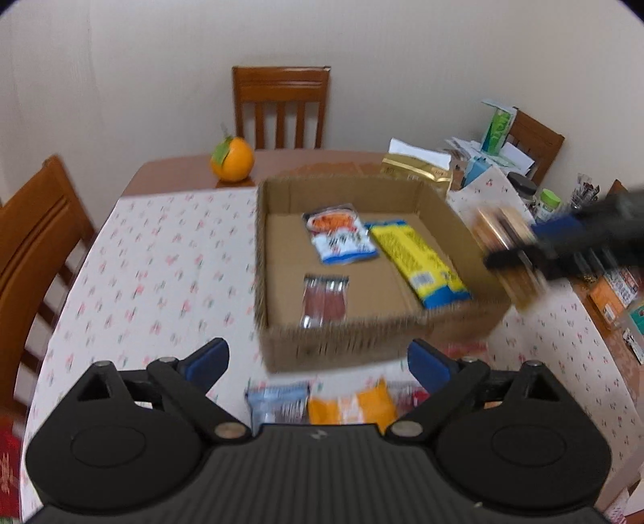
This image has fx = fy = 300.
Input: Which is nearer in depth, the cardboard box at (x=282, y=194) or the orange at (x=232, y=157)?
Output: It looks like the cardboard box is nearer.
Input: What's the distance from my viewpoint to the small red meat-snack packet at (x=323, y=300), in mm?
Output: Depth: 316 millimetres.
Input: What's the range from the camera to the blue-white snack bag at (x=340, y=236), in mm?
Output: 382 millimetres.
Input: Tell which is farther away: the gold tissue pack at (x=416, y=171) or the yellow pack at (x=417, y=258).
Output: The gold tissue pack lies farther out.
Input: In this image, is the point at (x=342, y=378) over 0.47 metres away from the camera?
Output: No.
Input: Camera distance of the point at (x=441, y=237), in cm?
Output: I'd say 39.6 centimetres.
